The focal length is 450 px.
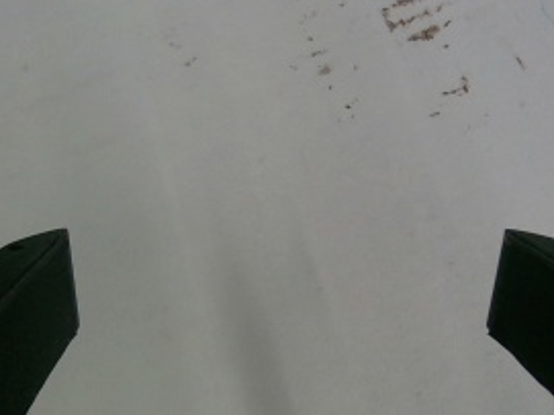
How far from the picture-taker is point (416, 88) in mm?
223

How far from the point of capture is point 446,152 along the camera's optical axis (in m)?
0.215

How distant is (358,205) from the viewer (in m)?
0.207

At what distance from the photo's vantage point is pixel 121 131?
214 mm

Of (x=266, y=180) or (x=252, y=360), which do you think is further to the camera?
(x=266, y=180)

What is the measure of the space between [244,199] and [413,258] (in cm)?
8.0

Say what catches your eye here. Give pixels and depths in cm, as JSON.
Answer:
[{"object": "white table sheet", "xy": [268, 180], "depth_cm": 21.0}]

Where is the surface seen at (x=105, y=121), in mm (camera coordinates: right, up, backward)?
(-86, 43, -215)

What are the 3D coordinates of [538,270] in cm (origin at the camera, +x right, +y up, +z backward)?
(4.8, -1.2, -8.6)

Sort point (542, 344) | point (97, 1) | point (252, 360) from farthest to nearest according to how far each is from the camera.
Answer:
point (97, 1) > point (252, 360) > point (542, 344)

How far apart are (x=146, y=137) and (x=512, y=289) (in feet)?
0.564

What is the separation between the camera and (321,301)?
19.6 cm

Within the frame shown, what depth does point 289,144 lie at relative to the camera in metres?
0.214

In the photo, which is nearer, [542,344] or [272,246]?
[542,344]

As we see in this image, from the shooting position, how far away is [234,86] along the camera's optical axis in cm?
22.2

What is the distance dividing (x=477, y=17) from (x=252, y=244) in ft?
0.531

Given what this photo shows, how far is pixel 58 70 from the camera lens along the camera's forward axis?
0.222 metres

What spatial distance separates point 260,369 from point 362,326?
48 millimetres
